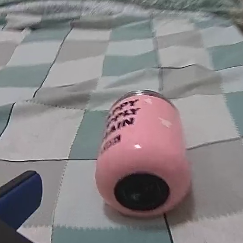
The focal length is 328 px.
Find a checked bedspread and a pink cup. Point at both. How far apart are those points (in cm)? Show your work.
Checked bedspread: pixel (44, 81), depth: about 51.4 cm
Pink cup: pixel (142, 153), depth: about 24.6 cm
Gap across the image: about 17.7 cm
Depth gap = 51.4 - 24.6 = 26.8 cm
Total distance = sqrt(gap across the image^2 + depth gap^2) = sqrt(17.7^2 + 26.8^2) = 32.1 cm
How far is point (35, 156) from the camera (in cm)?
33.9
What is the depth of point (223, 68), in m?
0.511
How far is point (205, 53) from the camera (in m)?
0.580
